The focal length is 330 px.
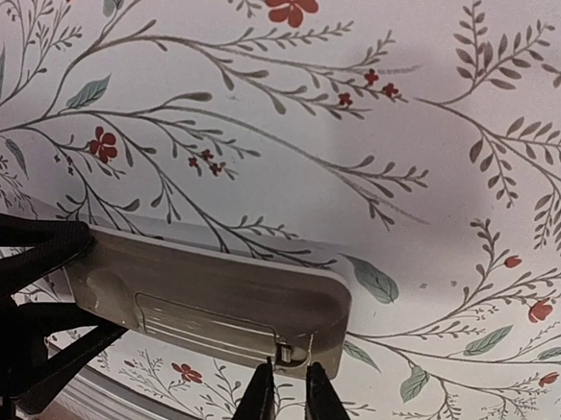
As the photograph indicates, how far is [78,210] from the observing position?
136 mm

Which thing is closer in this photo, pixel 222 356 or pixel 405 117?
pixel 405 117

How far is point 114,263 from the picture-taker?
118mm

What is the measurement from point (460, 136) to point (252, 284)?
0.080 meters

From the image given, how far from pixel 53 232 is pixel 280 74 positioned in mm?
112

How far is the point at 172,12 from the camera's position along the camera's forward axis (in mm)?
89

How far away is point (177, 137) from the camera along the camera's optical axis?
107 mm

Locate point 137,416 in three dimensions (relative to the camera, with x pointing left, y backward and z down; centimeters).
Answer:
(12.4, -22.7, 17.9)

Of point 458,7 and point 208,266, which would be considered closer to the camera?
point 458,7

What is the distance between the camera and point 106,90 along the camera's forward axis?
0.348 feet

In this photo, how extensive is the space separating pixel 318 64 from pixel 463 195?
5.9cm

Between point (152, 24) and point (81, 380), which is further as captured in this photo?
point (81, 380)

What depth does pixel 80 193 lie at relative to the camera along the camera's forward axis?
0.429 feet

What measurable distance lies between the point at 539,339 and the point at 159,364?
20.1 cm

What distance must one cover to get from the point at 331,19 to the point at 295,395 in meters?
0.166

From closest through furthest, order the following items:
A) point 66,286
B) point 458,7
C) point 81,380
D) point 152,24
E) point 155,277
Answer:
1. point 458,7
2. point 152,24
3. point 155,277
4. point 66,286
5. point 81,380

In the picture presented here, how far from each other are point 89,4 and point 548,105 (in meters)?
0.161

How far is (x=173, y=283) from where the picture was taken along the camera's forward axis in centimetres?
11.1

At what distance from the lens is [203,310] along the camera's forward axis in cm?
10.6

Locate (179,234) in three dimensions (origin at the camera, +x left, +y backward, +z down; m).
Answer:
(0.040, -0.125, 0.010)

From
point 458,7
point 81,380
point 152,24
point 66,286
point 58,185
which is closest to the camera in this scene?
point 458,7

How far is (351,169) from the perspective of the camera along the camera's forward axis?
0.097 metres

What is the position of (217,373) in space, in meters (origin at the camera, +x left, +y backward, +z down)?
(0.034, -0.160, 0.088)
